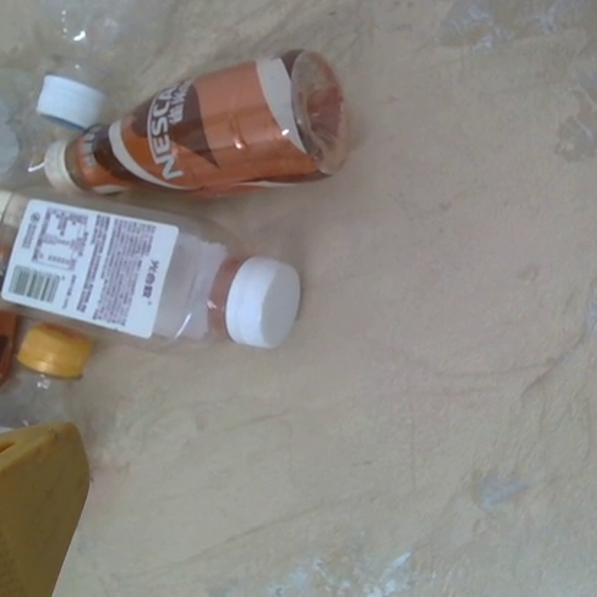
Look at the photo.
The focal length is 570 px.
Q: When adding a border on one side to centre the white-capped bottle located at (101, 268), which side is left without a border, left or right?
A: right
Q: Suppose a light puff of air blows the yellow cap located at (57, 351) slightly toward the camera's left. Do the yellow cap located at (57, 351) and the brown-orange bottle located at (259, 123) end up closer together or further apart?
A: further apart
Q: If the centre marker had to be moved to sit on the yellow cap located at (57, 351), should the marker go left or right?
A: left
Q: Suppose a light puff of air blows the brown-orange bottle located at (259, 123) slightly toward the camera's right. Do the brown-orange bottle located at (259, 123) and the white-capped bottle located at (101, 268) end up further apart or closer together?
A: further apart
